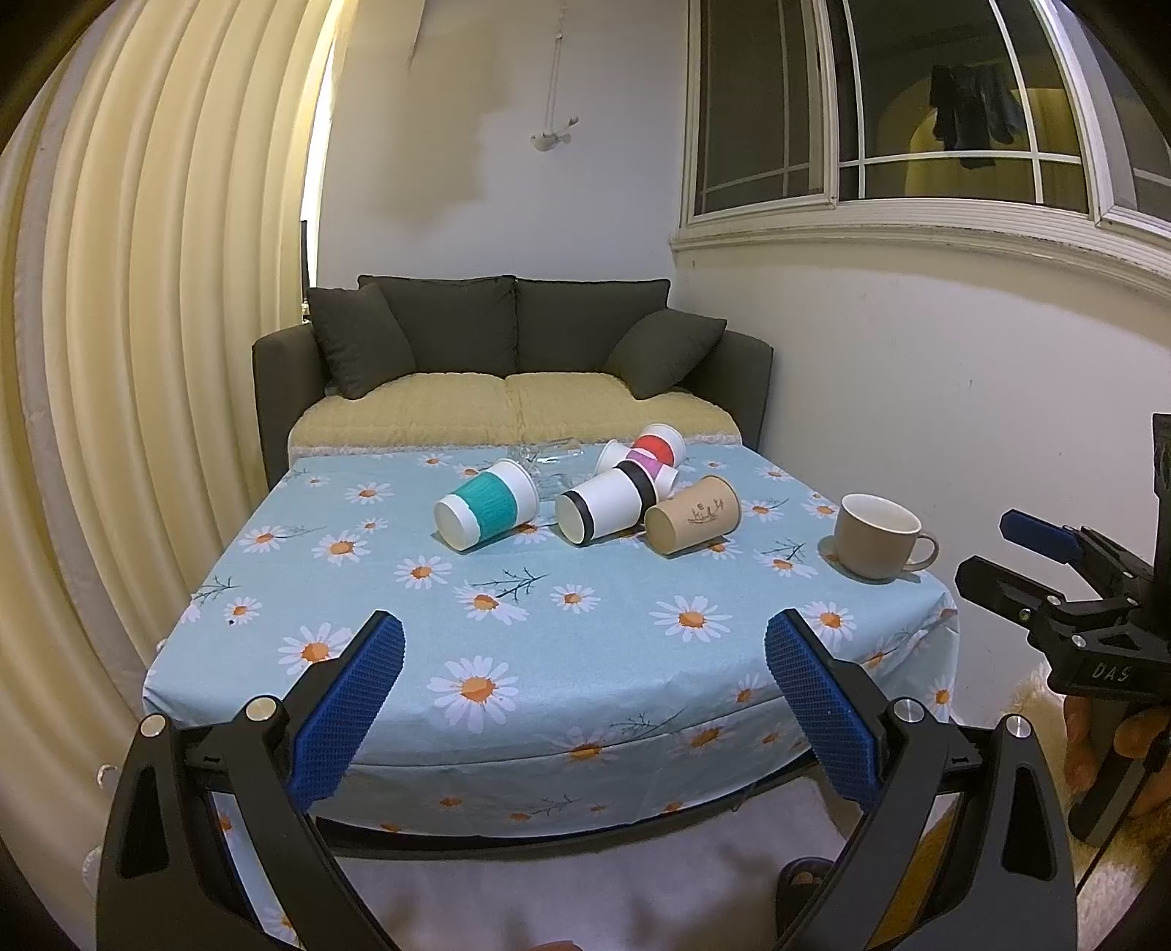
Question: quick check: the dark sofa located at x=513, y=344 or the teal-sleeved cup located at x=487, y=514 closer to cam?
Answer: The closer one is the teal-sleeved cup.

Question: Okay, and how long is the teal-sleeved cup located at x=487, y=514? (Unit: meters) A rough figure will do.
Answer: It's 0.11 meters long.

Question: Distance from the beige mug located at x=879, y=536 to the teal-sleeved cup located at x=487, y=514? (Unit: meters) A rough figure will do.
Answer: roughly 0.40 meters

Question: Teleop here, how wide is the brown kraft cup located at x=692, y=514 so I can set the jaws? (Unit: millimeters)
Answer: Looks like 62 millimeters.

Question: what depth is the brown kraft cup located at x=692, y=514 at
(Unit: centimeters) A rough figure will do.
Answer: Around 45 centimeters.

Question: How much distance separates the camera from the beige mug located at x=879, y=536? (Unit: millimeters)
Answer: I'd estimate 393 millimeters.

